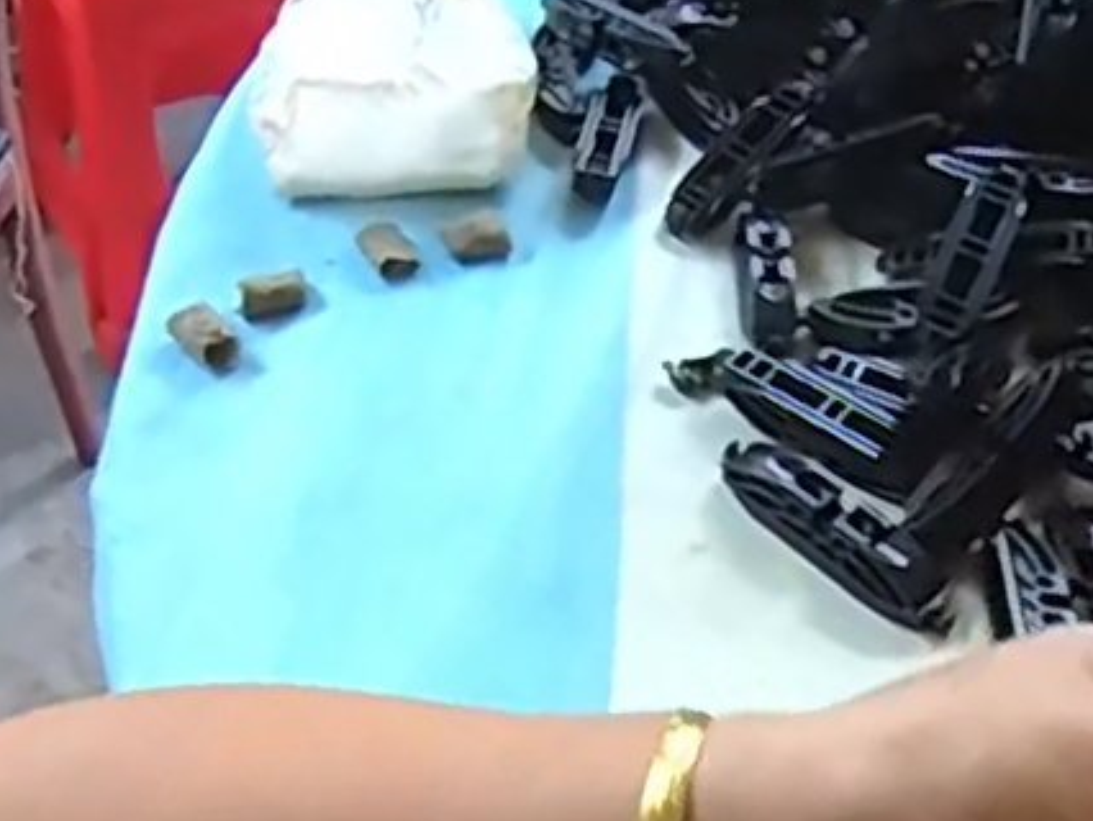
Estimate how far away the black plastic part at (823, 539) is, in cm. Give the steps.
Opposite edges: (728, 446), (951, 618)
Actual span ≈ 8.3 cm
Span in pixels = √((951 - 728)² + (618 - 446)²) = 282 px
Focal length ≈ 1450 px
Distance = focal length · actual span / span in pixels = 1450 · 8.3 / 282 = 42.7 cm
